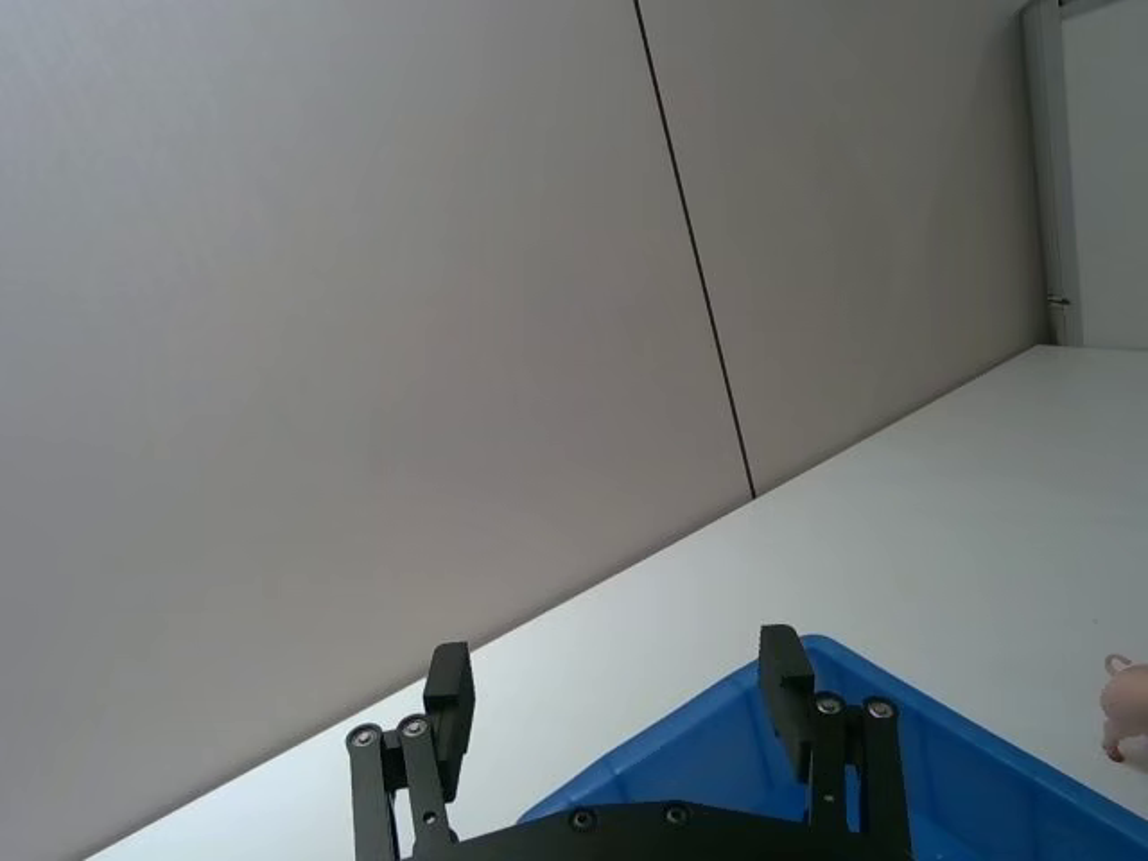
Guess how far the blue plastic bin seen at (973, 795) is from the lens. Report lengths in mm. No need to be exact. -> About 278 mm.
